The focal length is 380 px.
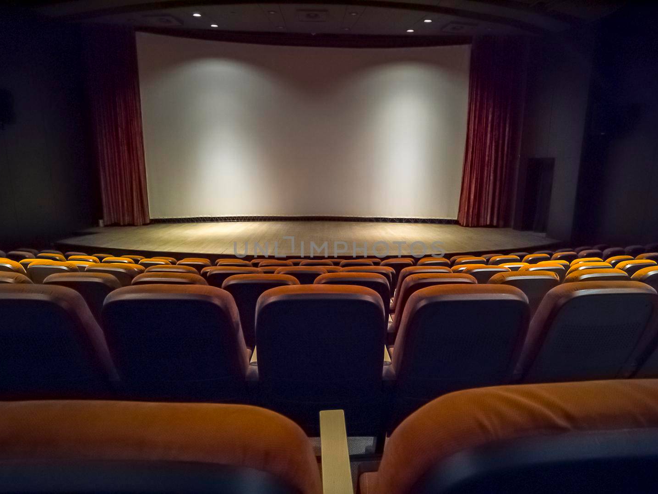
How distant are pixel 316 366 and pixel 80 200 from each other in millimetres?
8572

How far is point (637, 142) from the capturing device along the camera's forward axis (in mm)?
6079

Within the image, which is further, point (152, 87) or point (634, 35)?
point (152, 87)

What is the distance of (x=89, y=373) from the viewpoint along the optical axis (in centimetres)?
149

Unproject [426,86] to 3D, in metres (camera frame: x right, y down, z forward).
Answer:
(2.39, -3.92, 9.20)

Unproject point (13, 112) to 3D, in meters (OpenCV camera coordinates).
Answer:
(-5.12, -2.19, 6.28)

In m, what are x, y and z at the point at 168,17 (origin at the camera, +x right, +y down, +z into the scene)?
(-3.14, -4.48, 7.47)

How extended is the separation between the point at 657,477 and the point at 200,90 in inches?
400

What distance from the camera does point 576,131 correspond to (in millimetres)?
6934

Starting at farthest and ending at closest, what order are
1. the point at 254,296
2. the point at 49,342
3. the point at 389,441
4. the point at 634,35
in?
the point at 634,35 → the point at 254,296 → the point at 49,342 → the point at 389,441

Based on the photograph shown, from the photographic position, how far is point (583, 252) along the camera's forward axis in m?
5.27

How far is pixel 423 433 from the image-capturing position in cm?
44

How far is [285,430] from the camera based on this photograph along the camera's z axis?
1.50 feet

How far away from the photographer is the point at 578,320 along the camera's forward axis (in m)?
1.42

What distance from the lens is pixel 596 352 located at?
60.3 inches

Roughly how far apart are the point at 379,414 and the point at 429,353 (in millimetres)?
402

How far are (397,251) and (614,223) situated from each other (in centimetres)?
389

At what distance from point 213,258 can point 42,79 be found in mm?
4703

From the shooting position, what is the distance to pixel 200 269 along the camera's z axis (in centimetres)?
389

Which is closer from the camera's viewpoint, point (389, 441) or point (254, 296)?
point (389, 441)

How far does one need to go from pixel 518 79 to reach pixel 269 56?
5.89m

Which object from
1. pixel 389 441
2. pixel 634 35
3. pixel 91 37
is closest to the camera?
pixel 389 441

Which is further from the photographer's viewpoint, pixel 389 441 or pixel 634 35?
pixel 634 35
